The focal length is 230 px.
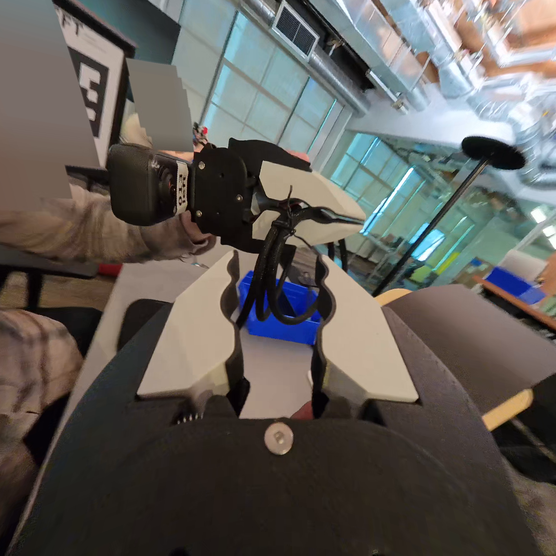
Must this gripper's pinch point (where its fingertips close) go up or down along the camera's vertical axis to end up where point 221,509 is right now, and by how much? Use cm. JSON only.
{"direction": "down", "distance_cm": 5.5}

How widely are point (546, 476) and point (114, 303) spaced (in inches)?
81.92

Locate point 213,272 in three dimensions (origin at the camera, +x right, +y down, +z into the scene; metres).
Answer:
(-0.031, -0.003, 0.112)

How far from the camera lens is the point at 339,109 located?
4.985m

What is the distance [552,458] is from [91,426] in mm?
2405

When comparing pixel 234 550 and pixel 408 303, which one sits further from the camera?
pixel 408 303

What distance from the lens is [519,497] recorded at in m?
1.785

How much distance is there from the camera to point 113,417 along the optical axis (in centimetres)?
5.6

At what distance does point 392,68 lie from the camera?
2921 mm

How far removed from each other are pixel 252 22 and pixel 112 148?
563.0cm

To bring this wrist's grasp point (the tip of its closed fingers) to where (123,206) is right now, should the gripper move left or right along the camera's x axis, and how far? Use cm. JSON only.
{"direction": "left", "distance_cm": 8.8}

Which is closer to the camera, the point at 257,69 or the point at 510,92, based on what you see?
the point at 510,92

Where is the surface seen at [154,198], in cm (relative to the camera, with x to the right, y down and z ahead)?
(-7.1, -4.6, 13.4)

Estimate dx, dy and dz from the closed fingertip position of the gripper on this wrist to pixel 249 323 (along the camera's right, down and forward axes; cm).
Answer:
(-7.9, 14.2, 49.6)

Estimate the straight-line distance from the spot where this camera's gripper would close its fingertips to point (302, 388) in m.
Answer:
0.540

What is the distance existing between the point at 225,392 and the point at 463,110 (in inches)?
168.25

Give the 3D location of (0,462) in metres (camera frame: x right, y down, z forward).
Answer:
(-0.336, 0.223, 0.282)

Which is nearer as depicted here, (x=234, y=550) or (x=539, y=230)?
(x=234, y=550)

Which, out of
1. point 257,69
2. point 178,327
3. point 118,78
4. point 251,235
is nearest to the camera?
point 178,327

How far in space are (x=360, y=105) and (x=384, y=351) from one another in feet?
18.317

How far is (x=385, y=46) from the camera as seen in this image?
9.107 feet

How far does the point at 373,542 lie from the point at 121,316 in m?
0.595

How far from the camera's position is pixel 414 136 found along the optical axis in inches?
136.40

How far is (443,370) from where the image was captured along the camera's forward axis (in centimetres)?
6.8

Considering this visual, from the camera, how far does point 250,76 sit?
14.036 feet

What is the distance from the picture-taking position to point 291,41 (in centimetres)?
346.3

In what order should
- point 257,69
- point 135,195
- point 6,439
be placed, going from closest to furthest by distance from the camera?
1. point 135,195
2. point 6,439
3. point 257,69
